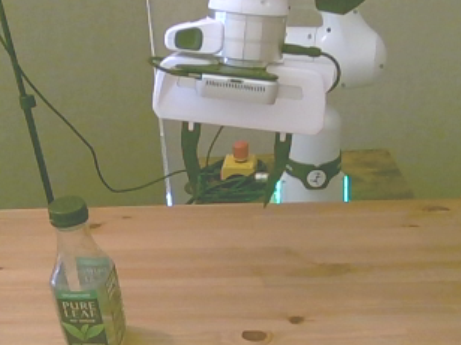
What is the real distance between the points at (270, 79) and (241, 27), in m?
0.069
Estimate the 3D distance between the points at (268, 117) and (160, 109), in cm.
12.5
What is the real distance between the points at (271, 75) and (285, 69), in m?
0.016
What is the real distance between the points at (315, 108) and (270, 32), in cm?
9.8
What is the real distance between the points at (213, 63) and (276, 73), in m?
0.070
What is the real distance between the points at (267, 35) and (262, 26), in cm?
1.1
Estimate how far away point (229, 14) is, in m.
0.609
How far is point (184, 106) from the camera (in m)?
0.682
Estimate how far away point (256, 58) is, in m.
0.628
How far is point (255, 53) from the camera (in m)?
0.625
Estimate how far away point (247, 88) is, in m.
0.666
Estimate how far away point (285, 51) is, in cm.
65.3
